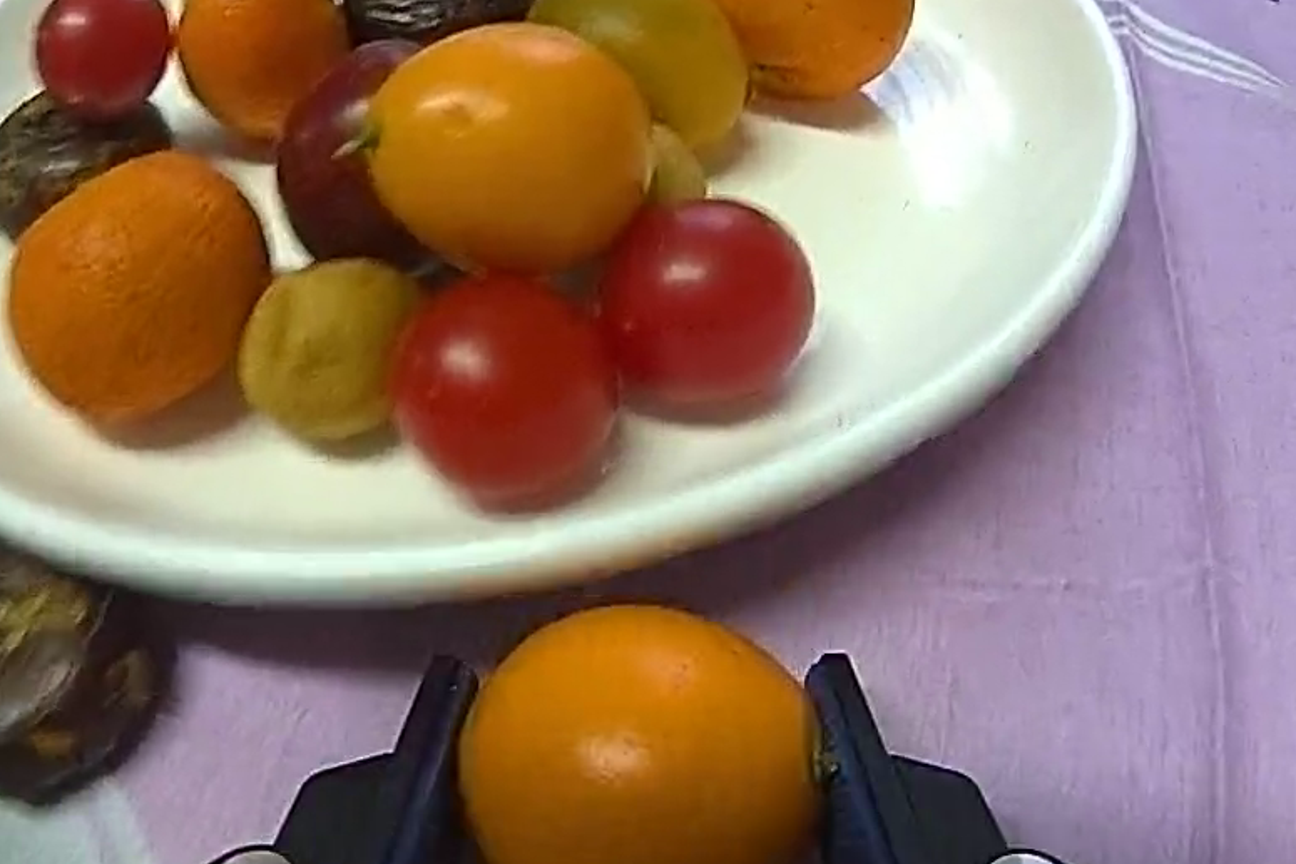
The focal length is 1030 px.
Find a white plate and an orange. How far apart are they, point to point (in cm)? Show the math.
White plate: at (957, 208), depth ≈ 17.6 cm
Orange: at (641, 797), depth ≈ 9.2 cm
Gap in the image plane ≈ 9.3 cm
Depth gap = 17.6 - 9.2 = 8.4 cm
Total distance = √(gap in the image plane² + depth gap²) = √(9.3² + 8.4²) = 12.5 cm
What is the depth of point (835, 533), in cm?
14.4
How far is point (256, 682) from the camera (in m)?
0.133
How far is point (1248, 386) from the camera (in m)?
0.150
